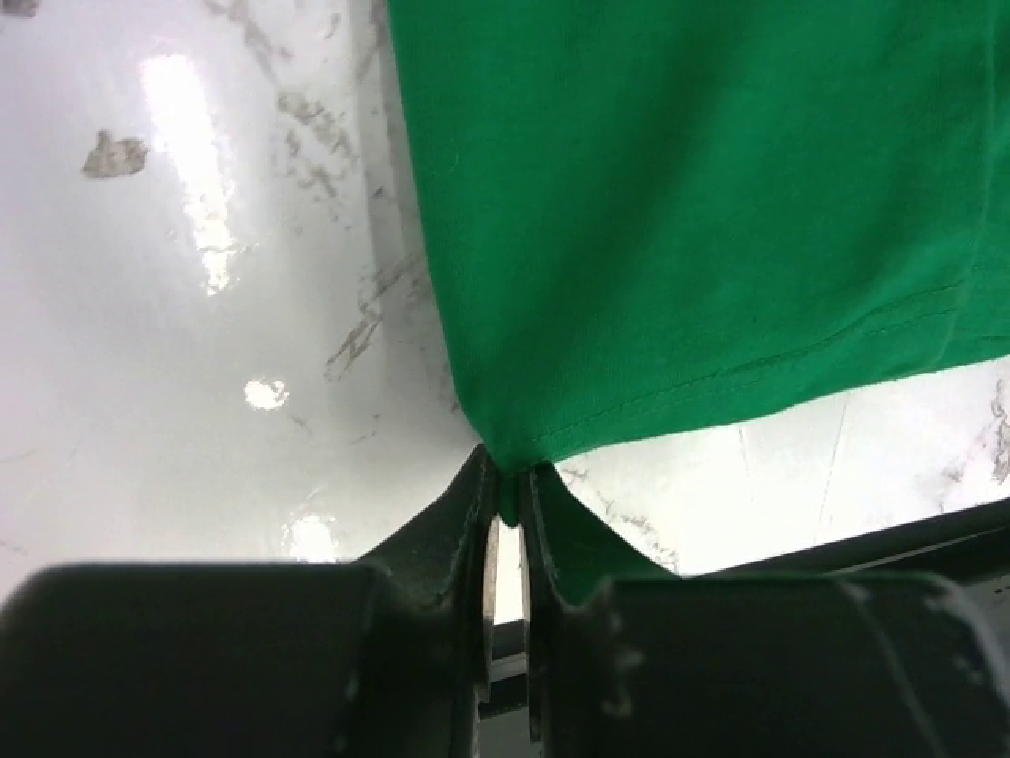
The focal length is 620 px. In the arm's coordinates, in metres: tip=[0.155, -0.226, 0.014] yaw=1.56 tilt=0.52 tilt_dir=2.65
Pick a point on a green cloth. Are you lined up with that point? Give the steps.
Green cloth: at (706, 212)
Spot straight below the gripper: (506, 459)
Gap right in the image ≈ 0.043 m
Gap up in the image ≈ 0.056 m
Image right, in the arm's axes = (cos(yaw), sin(yaw)) = (cos(1.56), sin(1.56)) = (0.011, 1.000)
Image up, in the arm's axes = (-sin(yaw), cos(yaw)) = (-1.000, 0.011)
Move = gap right × image right + gap up × image up = 0.043 × (0.011, 1.000) + 0.056 × (-1.000, 0.011) = (-0.056, 0.044) m
New position = tip + move = (0.155, -0.226) + (-0.056, 0.044) = (0.099, -0.182) m
Length of the move = √((-0.056)² + 0.044²) = 0.071 m
Lined up (within 0.02 m)? 0.071 ≥ 0.02, so no
